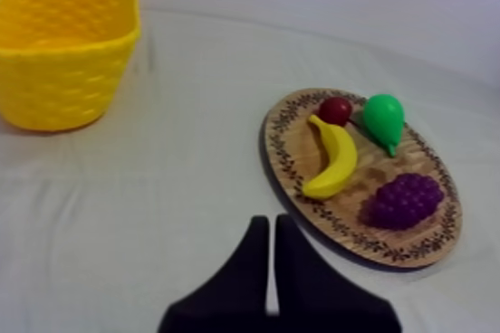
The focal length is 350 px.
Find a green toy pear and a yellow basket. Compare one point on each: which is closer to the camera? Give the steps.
Green toy pear: at (382, 111), depth ≈ 51.5 cm
Yellow basket: at (52, 39), depth ≈ 43.0 cm
Depths: 43.0 < 51.5
Closer: yellow basket
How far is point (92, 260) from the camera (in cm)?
28.4
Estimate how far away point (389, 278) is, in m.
0.37
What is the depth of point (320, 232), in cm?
38.6
